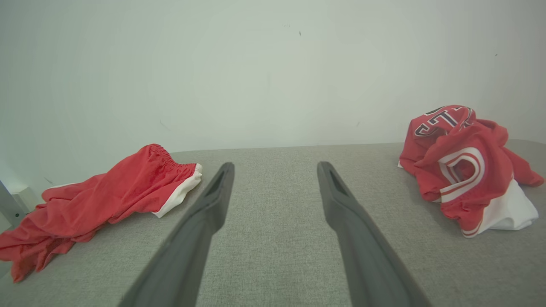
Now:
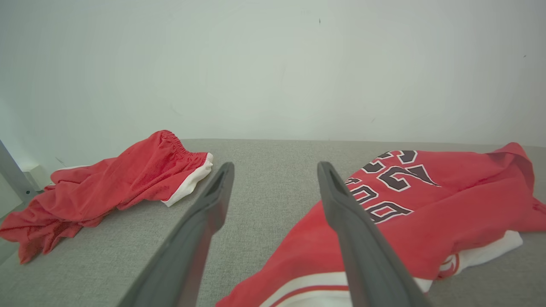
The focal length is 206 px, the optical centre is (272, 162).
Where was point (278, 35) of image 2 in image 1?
[260, 48]
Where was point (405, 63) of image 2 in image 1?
[382, 68]
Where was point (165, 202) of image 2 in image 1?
[156, 213]
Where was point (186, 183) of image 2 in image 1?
[176, 194]
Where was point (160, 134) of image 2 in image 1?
[149, 147]
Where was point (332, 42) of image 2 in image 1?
[313, 52]
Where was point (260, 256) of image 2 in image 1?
[250, 259]
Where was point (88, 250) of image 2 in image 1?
[81, 264]
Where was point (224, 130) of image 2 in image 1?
[213, 141]
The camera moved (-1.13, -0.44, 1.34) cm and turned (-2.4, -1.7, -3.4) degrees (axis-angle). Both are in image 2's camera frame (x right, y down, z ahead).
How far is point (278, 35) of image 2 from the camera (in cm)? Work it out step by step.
Same point in image 1: (260, 48)
Lens distortion: small
Without the rotation = (260, 48) rotated by (2.4, 1.7, 3.4) degrees = (273, 36)
Disparity in x = 273 − 278 = -5 px, too small to triangulate
Depth ≈ 52.1 cm
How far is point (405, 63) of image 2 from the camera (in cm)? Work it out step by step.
Same point in image 1: (382, 68)
Lens distortion: small
Without the rotation = (382, 68) rotated by (2.4, 1.7, 3.4) degrees = (398, 63)
Disparity in x = 398 − 405 = -7 px, too small to triangulate
Depth ≈ 53.8 cm
